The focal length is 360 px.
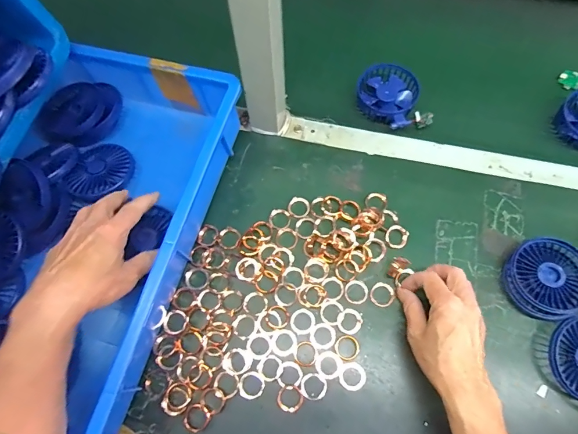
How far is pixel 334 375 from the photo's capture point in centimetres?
39.2

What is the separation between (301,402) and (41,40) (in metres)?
0.508

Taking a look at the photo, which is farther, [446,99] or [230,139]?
[446,99]

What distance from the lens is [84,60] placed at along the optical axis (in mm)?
502

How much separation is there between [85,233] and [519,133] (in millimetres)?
999

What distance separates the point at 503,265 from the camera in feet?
1.410

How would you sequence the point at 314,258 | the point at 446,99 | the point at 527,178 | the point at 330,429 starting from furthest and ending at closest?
the point at 446,99, the point at 527,178, the point at 314,258, the point at 330,429

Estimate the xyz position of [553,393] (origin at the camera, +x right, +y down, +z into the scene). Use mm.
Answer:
(290, 194, 380)

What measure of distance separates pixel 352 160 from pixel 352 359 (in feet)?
0.843

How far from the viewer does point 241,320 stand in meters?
0.421

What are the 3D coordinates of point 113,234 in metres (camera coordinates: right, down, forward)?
(-0.170, 0.018, 0.360)

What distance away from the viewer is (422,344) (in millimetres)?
361

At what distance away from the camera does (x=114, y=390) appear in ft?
1.084

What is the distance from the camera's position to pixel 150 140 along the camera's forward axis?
1.675 feet

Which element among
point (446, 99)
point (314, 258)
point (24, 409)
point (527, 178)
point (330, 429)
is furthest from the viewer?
point (446, 99)

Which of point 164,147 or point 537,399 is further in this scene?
point 164,147

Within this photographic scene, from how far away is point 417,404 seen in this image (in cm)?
38.2

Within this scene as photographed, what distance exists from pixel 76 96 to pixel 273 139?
0.276 meters

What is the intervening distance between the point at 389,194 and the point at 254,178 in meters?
0.182

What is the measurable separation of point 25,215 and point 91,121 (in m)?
0.141

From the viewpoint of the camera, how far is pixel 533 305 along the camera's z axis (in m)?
0.403

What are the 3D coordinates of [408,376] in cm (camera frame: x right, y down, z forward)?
(13.4, 17.8, 39.2)

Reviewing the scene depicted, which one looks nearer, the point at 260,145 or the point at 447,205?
the point at 447,205
